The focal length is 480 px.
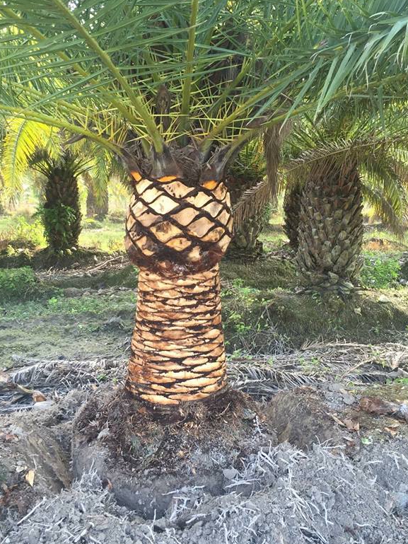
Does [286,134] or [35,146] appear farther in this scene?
[35,146]

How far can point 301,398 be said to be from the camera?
2.70 m

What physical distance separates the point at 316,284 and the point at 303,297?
1.17 feet

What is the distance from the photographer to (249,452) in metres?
2.31

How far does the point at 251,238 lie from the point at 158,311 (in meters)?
5.82

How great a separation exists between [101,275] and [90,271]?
720 millimetres

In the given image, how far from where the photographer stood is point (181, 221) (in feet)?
7.19

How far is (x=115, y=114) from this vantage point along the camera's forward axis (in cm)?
229

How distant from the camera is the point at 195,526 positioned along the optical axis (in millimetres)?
1890

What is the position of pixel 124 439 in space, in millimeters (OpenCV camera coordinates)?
(-381, 797, 2309)

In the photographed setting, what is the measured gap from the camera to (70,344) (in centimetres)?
448

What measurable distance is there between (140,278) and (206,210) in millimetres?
482

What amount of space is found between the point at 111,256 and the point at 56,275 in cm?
159

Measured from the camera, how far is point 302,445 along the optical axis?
2.45 m

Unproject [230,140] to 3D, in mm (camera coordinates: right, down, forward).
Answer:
(129, -633, 2290)

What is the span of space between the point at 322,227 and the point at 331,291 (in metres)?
0.79

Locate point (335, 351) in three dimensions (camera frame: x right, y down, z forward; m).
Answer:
(1.11, 0.67, 4.10)

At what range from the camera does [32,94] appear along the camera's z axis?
239 cm

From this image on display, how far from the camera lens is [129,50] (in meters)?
1.88

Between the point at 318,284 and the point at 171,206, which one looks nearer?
the point at 171,206

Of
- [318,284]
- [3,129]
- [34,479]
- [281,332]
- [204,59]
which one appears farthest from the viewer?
[3,129]

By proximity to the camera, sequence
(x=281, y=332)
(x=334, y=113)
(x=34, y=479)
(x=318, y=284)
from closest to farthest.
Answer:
1. (x=34, y=479)
2. (x=334, y=113)
3. (x=281, y=332)
4. (x=318, y=284)
